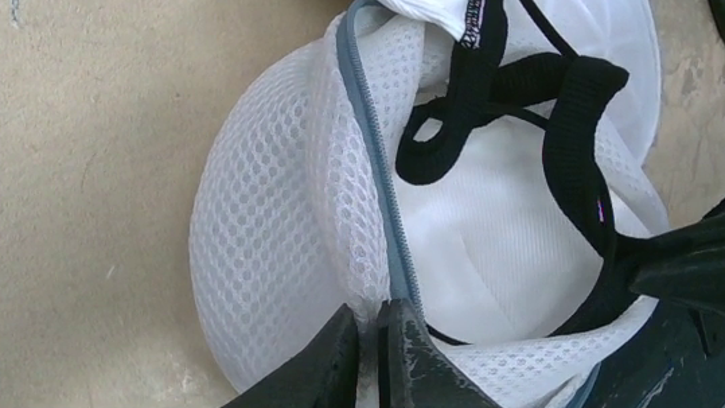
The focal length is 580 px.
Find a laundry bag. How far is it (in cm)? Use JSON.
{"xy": [425, 147], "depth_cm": 18.7}
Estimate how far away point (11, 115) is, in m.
0.172
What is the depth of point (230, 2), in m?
0.213
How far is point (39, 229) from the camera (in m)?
0.176
